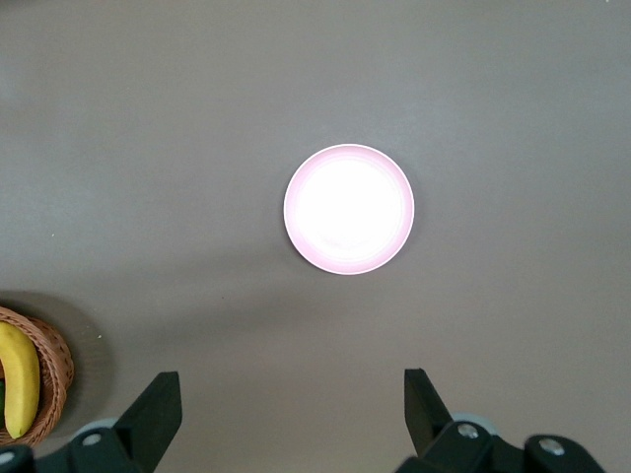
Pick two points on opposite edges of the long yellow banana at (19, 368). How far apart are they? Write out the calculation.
Actual span ~ 15.9 cm
Edges: (17, 328), (24, 432)
Apparent span = sqrt((24 - 17)**2 + (432 - 328)**2) = 104 px
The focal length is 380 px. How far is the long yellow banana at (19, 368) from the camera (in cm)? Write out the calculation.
Depth = focal length * actual span / apparent span = 380 * 15.9 / 104 = 58.1 cm
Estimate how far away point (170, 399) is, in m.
0.139
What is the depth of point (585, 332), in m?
0.626
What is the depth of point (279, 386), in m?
0.634
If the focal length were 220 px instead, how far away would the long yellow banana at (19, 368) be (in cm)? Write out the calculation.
Depth = focal length * actual span / apparent span = 220 * 15.9 / 104 = 33.6 cm
